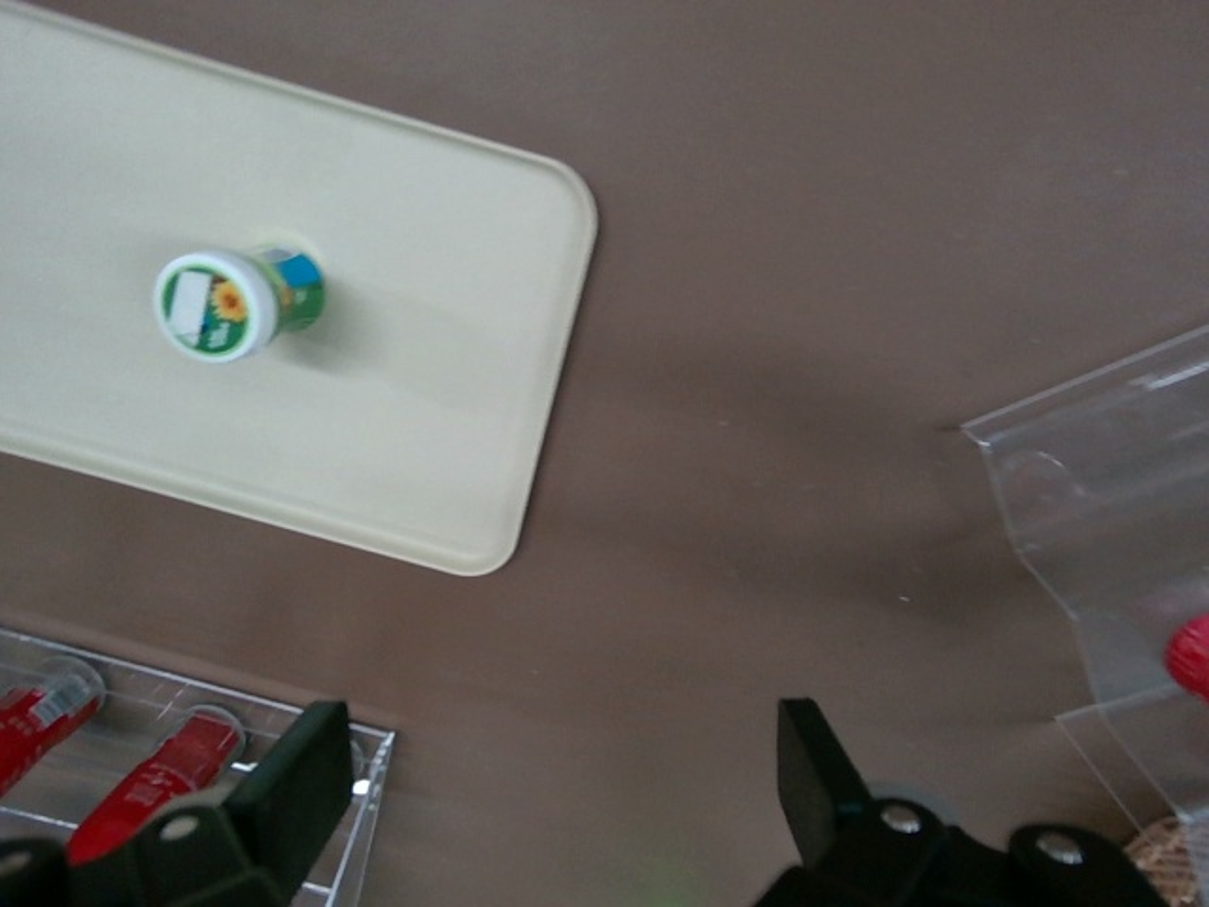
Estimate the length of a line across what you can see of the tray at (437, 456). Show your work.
True size ≈ 27.3 cm
Edges: (196, 503), (308, 90)
Apparent size = √((308 − 196)² + (503 − 90)²) = 428 px
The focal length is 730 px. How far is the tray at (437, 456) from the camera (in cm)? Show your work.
Depth = focal length × true size ÷ apparent size = 730 × 27.3 ÷ 428 = 46.6 cm
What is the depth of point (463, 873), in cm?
59.6
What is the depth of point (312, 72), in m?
0.395
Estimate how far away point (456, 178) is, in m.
0.409
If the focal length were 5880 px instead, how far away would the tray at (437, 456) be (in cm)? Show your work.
Depth = focal length × true size ÷ apparent size = 5880 × 27.3 ÷ 428 = 375.1 cm
